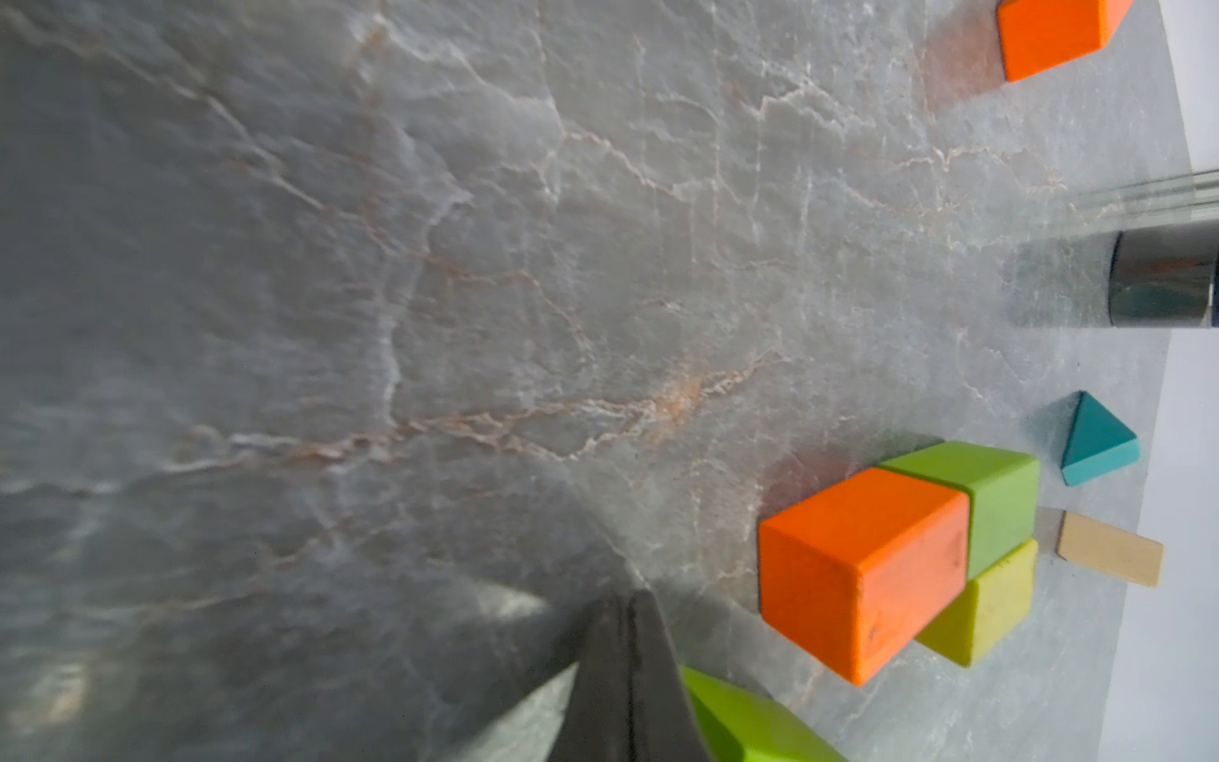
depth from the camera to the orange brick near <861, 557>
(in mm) ~101 mm
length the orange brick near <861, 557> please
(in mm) ~63 mm
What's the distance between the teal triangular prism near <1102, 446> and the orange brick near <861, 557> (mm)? ~303 mm
